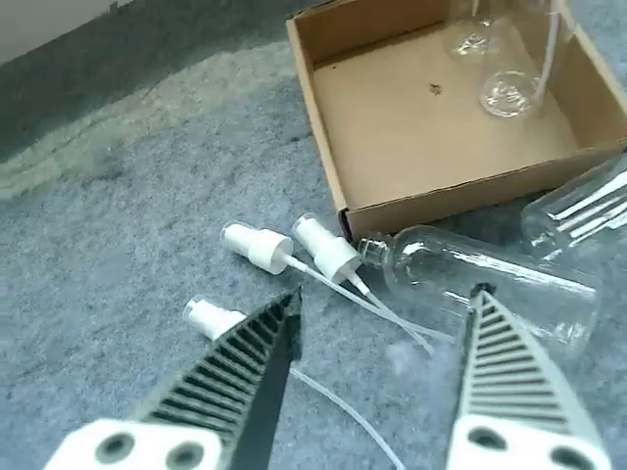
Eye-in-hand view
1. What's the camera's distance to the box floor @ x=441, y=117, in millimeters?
The camera is 283 mm from the box floor @ x=441, y=117.
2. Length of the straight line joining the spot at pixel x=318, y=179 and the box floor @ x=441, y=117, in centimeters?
My estimate is 8.8 cm.
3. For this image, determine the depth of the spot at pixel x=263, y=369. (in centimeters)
That's 10.1 cm.
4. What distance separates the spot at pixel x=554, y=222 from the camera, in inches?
I'd say 9.3 in.
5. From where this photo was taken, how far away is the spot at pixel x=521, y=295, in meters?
Maybe 0.202 m.
